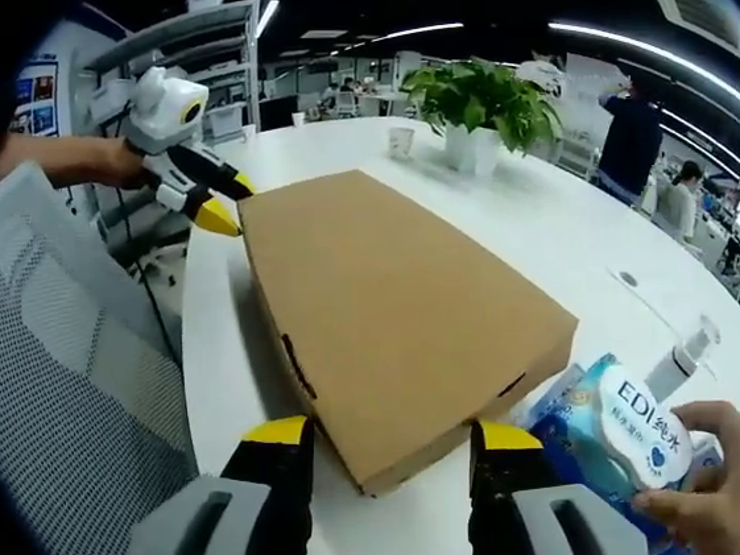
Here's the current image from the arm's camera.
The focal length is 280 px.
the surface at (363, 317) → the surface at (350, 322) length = 0.3 inches.
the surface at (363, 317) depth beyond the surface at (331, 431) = 1.8 inches.
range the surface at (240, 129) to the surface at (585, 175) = 131.5 inches.
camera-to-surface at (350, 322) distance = 5.2 inches.
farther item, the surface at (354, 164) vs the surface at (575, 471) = The surface at (354, 164).
